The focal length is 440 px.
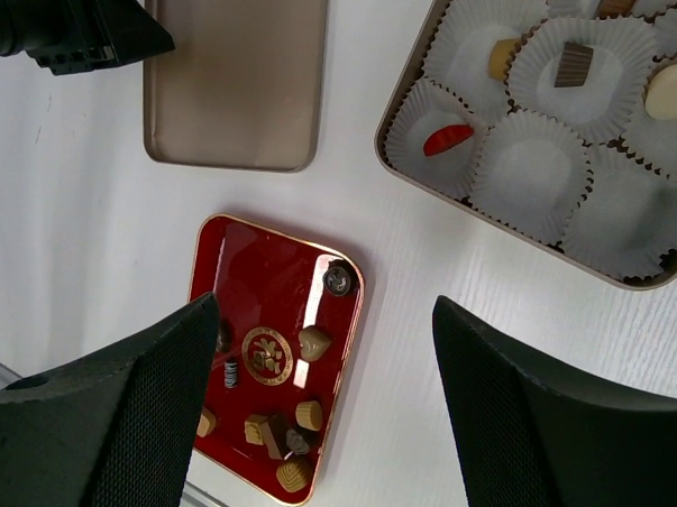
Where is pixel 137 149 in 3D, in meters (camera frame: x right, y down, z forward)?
(-0.203, -0.105, 0.438)

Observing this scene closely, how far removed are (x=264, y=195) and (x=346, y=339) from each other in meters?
0.14

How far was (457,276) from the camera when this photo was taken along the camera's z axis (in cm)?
32.3

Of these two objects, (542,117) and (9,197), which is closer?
(542,117)

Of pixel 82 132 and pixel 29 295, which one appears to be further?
pixel 29 295

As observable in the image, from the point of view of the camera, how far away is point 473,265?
0.32 m

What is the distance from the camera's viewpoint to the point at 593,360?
0.29m

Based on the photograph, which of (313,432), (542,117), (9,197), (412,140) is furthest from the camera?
(9,197)

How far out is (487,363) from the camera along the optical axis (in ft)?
0.32

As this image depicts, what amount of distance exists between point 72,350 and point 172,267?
0.679 feet

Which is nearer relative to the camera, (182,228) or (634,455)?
(634,455)

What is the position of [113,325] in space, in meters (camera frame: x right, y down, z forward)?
(-0.252, 0.081, 0.487)

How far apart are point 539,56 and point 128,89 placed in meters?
0.38

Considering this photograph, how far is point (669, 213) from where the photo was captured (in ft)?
0.84

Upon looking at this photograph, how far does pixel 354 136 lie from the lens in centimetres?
34.2

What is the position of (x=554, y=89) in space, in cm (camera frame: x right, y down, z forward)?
(13.6, -10.4, 27.6)

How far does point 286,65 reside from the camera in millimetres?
358

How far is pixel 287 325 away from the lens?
0.39 meters

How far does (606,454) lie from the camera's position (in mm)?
57

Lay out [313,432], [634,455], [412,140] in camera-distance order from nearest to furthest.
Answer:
1. [634,455]
2. [412,140]
3. [313,432]

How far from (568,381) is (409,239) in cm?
25.8

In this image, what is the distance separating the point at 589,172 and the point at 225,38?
0.31m

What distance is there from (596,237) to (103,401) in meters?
0.29
